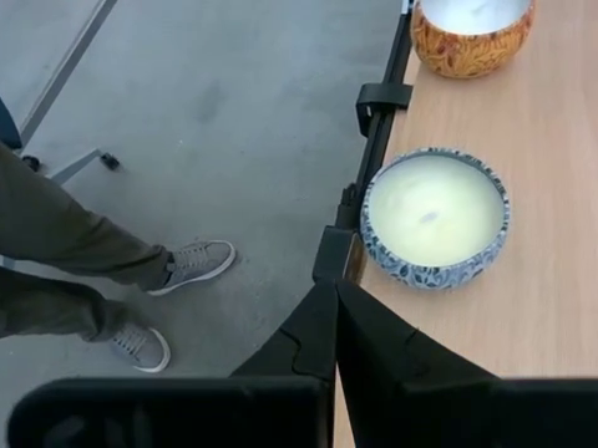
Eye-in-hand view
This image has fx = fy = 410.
What's the camera depth reading for the spot at (x=312, y=121)?
1: 7 feet 2: 12 feet 3: 19 feet 4: 5 feet
-> 4: 5 feet
I'd like the distance from the camera to the spot at (x=44, y=120).
1: 15 feet 2: 3 feet 3: 9 feet 4: 5 feet
-> 4: 5 feet
The spot at (x=123, y=55) vs the spot at (x=305, y=289): how much deeper into the scene is the first, in feet?
-> 2 feet.
Please tell me the depth of the spot at (x=298, y=243) as seen from the camera.
1: 2 feet 2: 3 feet 3: 4 feet
-> 3: 4 feet
what is distance of the spot at (x=300, y=244) to the camera
1: 9 feet 2: 4 feet
-> 2: 4 feet
hey which is further back, the patterned tin candle near (x=439, y=218) or the spot at (x=560, y=87)
1: the patterned tin candle near (x=439, y=218) 2: the spot at (x=560, y=87)
-> 2: the spot at (x=560, y=87)
Not the pixel distance, the real one: how far is the spot at (x=123, y=55) from the patterned tin candle near (x=439, y=218)?
1: 6 feet 2: 11 feet
-> 1: 6 feet
